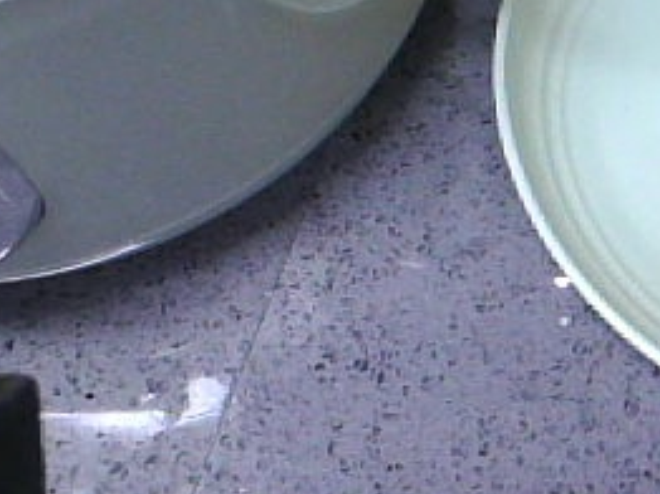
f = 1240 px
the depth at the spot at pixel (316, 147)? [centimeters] roughly 31.9 cm
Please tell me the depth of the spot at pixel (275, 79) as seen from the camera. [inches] roughly 11.0 in
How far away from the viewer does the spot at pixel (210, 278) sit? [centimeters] roughly 33.9 cm
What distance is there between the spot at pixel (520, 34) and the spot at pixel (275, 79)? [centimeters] roughly 8.5 cm
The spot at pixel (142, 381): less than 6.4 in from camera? no
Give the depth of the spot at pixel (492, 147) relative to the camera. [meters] roughly 0.347 m
